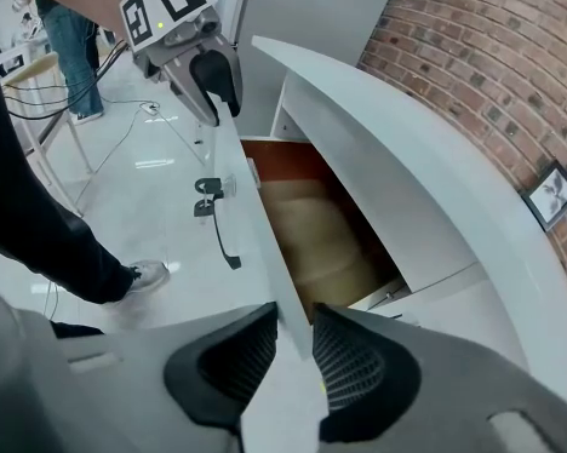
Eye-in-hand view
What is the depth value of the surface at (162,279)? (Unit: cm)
about 63.5 centimeters
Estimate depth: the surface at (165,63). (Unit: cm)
about 13.1 centimeters
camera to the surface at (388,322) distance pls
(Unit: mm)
about 71 millimeters
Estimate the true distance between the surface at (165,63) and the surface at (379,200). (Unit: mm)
about 253 millimeters
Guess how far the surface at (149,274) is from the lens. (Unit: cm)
about 60.7 centimeters
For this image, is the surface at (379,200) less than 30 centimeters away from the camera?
yes
